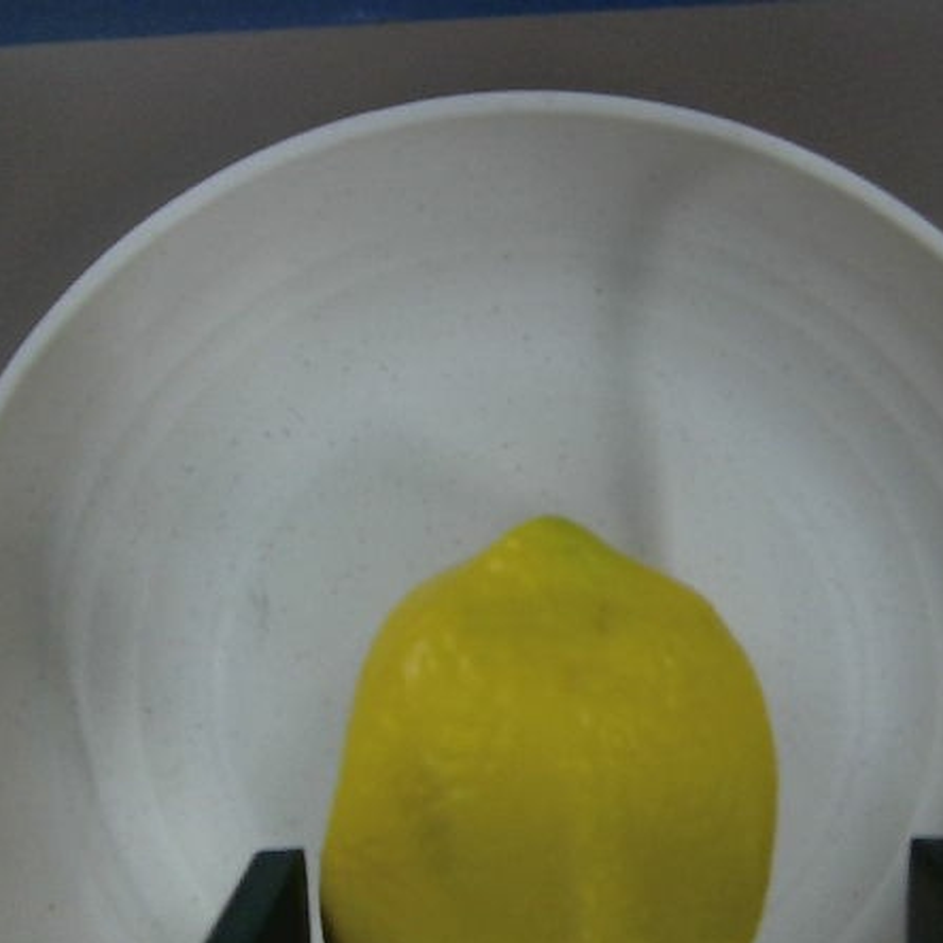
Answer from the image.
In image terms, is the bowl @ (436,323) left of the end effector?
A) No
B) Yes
B
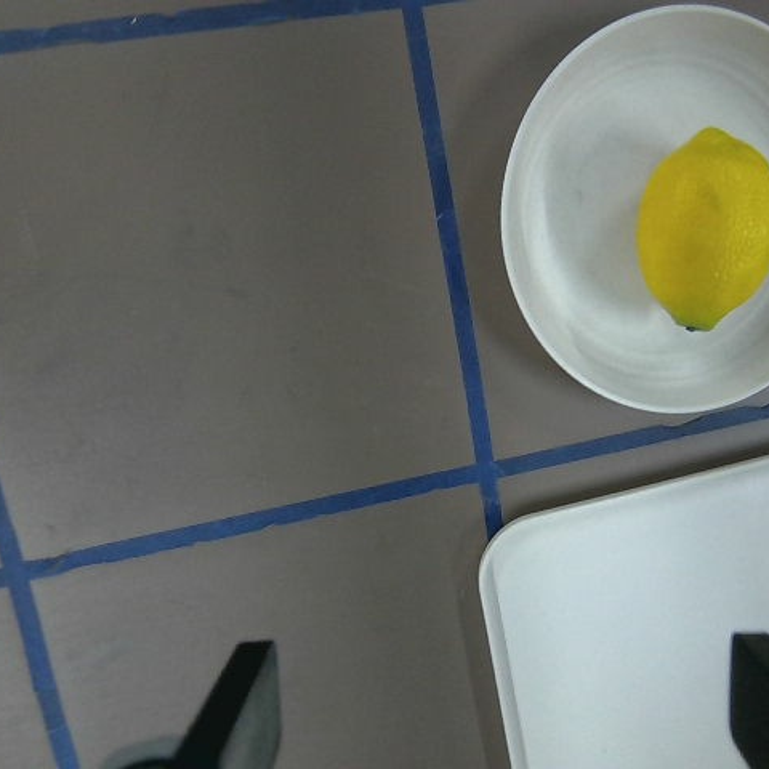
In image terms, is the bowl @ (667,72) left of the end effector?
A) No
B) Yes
A
